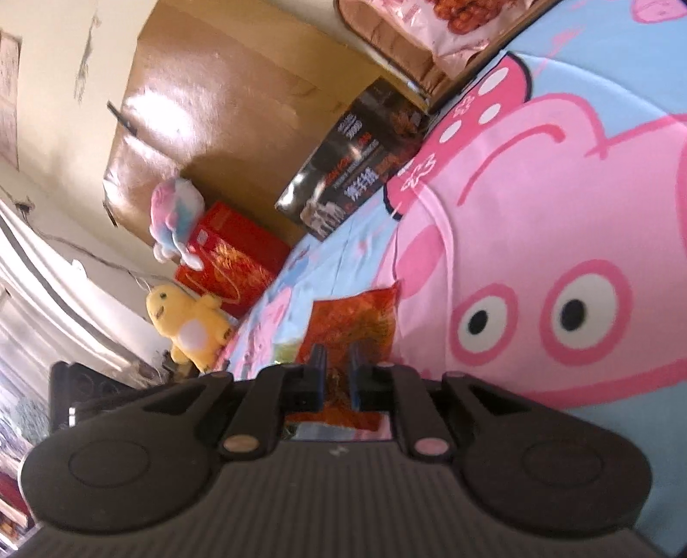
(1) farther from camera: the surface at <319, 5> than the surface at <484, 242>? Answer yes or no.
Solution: Yes
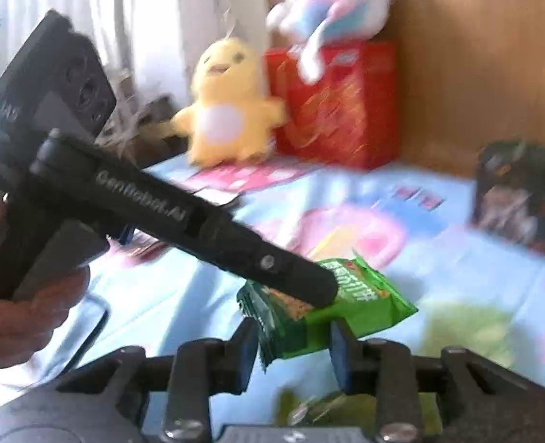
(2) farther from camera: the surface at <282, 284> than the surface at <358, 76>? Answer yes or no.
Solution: No
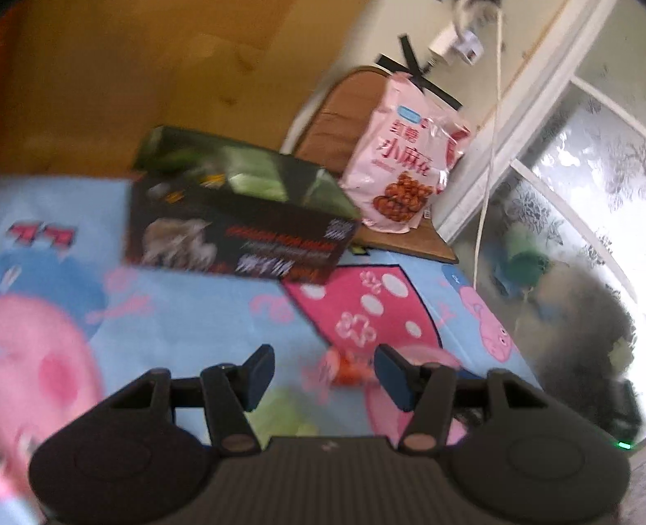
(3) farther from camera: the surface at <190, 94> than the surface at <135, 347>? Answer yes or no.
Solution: Yes
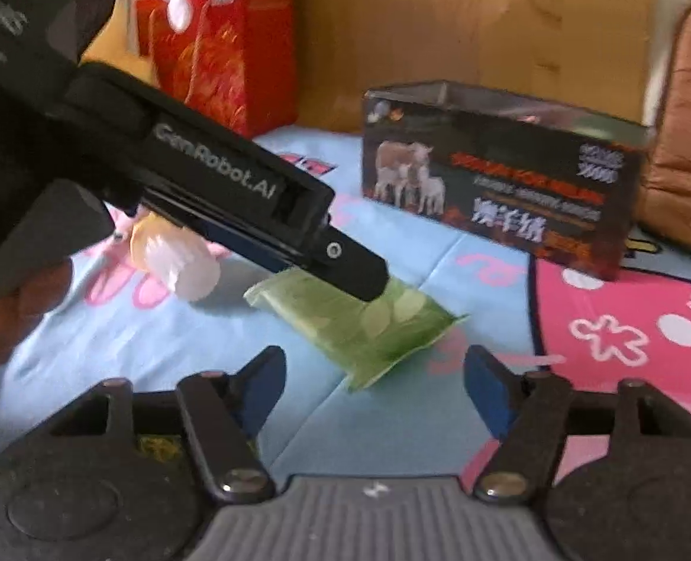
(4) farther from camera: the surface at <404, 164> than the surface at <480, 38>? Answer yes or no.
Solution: No
